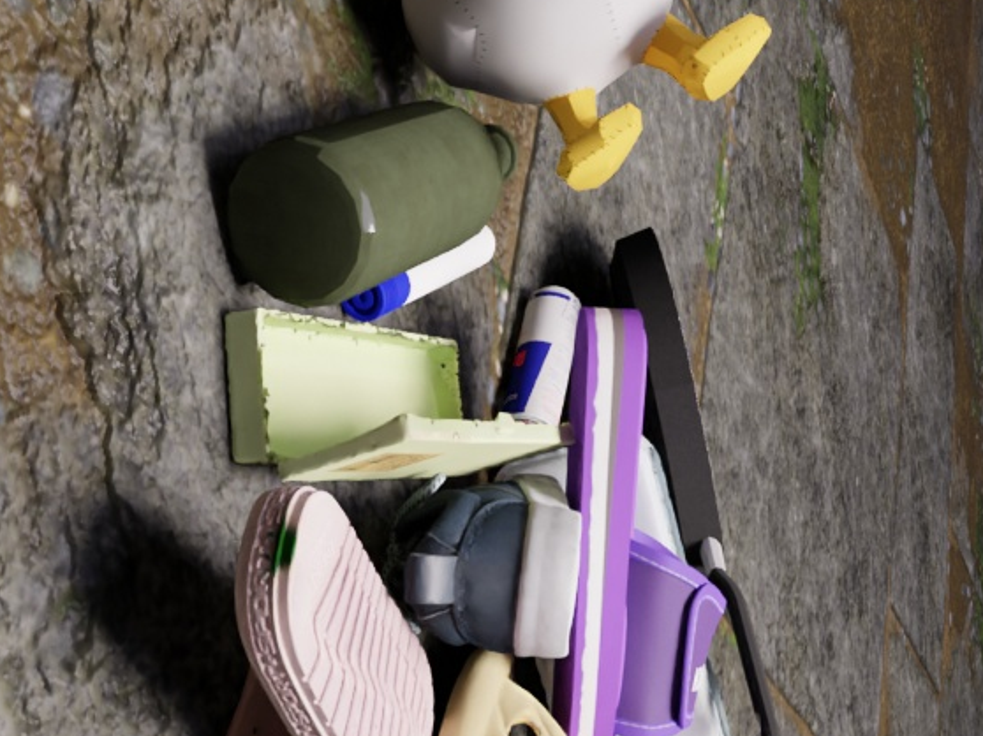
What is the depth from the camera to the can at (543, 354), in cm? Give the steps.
Opposite edges: (555, 285), (527, 422)
Actual size parallel to the image plane ≈ 8.0 cm
Size in the image = √((555 − 527)² + (422 − 285)²) = 140 px
Focal length ≈ 1620 px
Distance = focal length × actual size ÷ size in the image = 1620 × 8.0 ÷ 140 = 92.6 cm
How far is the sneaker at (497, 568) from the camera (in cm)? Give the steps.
Opposite edges: (390, 550), (580, 550)
Actual size parallel to the image plane ≈ 9.2 cm
Size in the image = 580 − 390 = 190 px
Distance = focal length × actual size ÷ size in the image = 1620 × 9.2 ÷ 190 = 78.4 cm
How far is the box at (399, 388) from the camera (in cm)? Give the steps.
Opposite edges: (227, 412), (558, 412)
Actual size parallel to the image plane ≈ 15.2 cm
Size in the image = 558 − 227 = 331 px
Distance = focal length × actual size ÷ size in the image = 1620 × 15.2 ÷ 331 = 74.4 cm
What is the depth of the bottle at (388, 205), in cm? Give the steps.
Opposite edges: (226, 243), (515, 162)
Actual size parallel to the image plane ≈ 13.8 cm
Size in the image = √((515 − 226)² + (243 − 162)²) = 300 px
Distance = focal length × actual size ÷ size in the image = 1620 × 13.8 ÷ 300 = 74.5 cm
